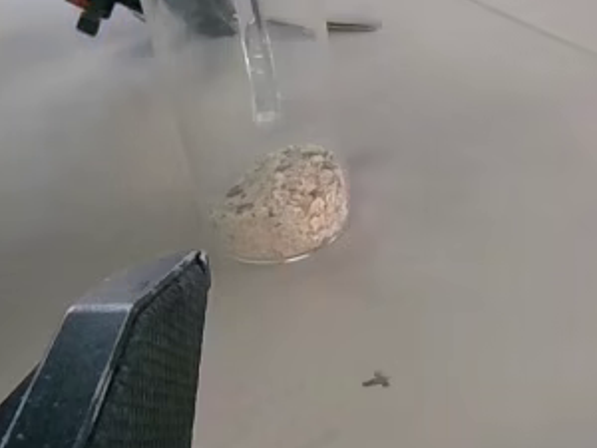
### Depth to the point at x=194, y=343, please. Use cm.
Around 9.7 centimeters.

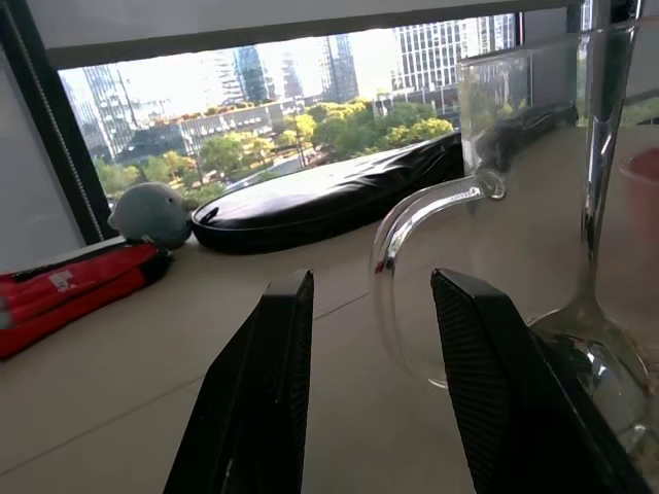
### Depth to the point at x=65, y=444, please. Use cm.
Around 19.5 centimeters.

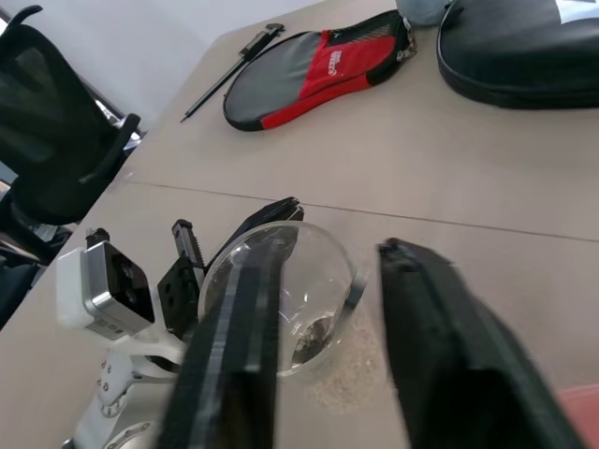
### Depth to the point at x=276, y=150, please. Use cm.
Around 45.4 centimeters.

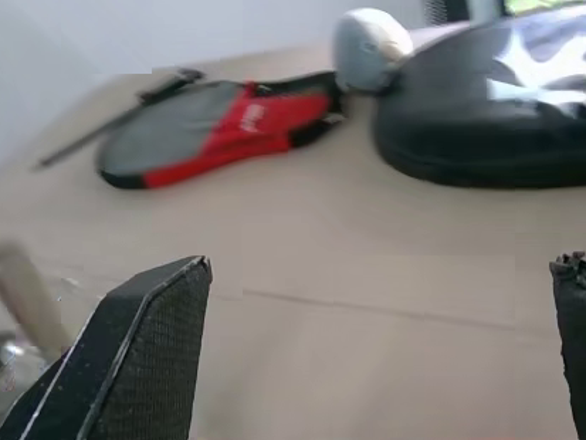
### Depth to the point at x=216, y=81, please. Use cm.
Around 60.6 centimeters.

